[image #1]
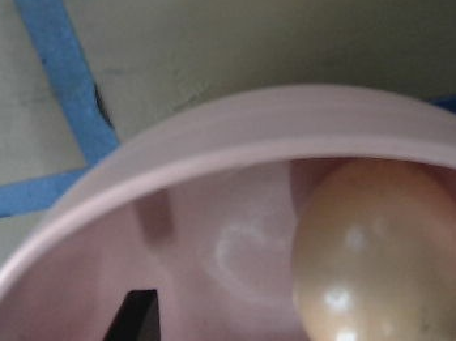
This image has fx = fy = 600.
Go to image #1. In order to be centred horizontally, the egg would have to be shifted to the left.
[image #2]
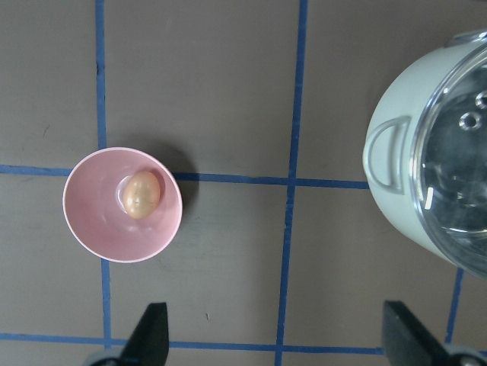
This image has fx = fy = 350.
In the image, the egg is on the left.
